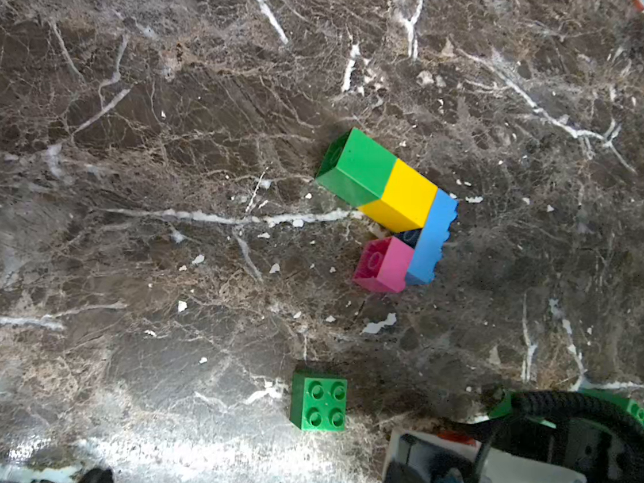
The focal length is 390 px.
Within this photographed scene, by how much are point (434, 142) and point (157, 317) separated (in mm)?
256

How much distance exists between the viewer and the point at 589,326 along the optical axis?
1.340 ft

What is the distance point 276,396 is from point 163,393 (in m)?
0.077

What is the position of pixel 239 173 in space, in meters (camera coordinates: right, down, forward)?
(-0.059, -0.044, 0.265)

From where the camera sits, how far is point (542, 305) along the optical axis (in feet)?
1.260

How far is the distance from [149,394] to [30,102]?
0.600 ft

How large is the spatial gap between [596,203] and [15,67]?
493 mm

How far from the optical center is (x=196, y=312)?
0.788 ft

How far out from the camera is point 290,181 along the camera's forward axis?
0.928ft

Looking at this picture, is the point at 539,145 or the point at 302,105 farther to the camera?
the point at 539,145

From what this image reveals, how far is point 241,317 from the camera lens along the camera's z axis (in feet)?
0.835

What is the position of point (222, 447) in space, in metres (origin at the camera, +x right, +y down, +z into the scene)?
(-0.066, 0.127, 0.239)

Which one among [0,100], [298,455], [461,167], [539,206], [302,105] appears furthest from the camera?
[539,206]

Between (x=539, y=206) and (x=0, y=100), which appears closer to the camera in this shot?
(x=0, y=100)

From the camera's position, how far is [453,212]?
0.307 m

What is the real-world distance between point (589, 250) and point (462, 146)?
163 millimetres

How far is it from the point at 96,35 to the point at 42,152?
8.0cm

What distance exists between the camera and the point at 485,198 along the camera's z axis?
1.201 ft

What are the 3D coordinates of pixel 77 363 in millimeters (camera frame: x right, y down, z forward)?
(-146, 68, 203)

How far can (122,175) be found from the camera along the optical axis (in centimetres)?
22.8

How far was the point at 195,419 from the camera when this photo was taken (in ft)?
0.764

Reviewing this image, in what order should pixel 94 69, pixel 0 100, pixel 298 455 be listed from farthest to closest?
pixel 298 455 → pixel 94 69 → pixel 0 100
